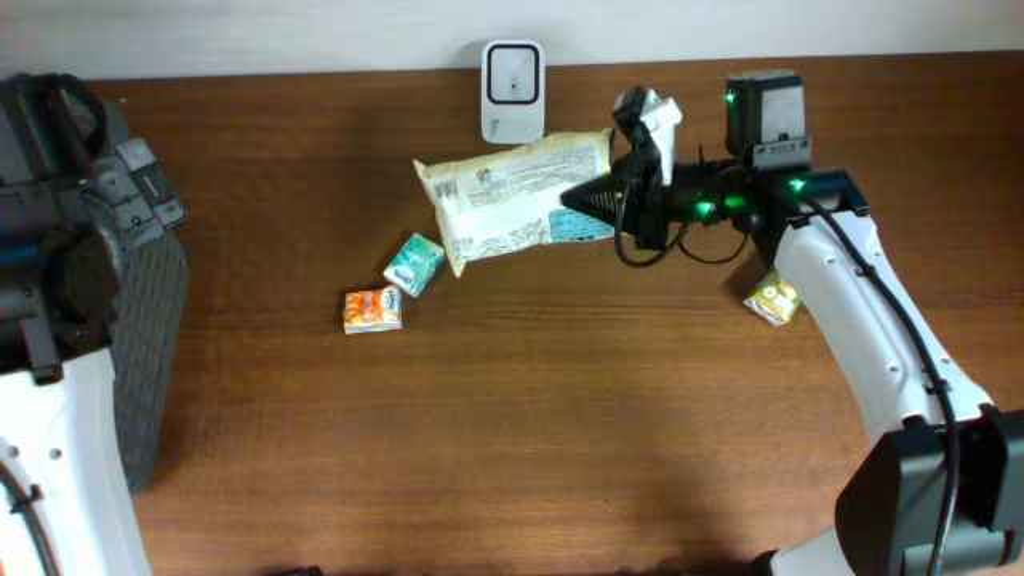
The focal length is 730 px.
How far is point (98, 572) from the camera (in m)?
0.359
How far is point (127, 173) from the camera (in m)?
0.512
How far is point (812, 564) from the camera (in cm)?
61.4
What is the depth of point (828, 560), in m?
0.582
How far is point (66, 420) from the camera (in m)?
0.352
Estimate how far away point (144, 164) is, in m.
0.539
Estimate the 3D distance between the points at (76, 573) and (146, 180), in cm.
29.0
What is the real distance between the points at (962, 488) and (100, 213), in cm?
56.7
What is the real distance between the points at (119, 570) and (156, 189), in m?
0.283
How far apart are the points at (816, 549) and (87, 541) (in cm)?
52.8
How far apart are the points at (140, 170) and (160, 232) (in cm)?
4.8
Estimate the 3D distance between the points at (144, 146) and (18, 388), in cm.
24.7
